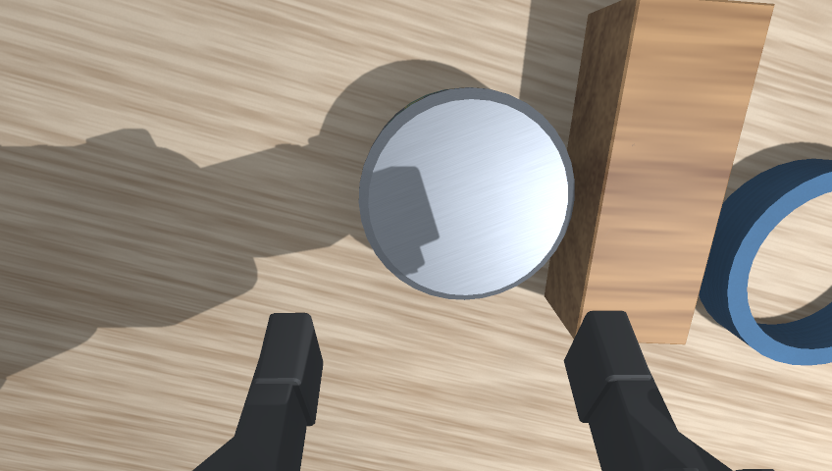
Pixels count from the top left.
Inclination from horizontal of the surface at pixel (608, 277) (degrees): 0
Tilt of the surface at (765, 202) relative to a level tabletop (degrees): 89
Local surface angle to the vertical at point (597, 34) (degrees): 0
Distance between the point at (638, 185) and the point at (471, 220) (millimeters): 62
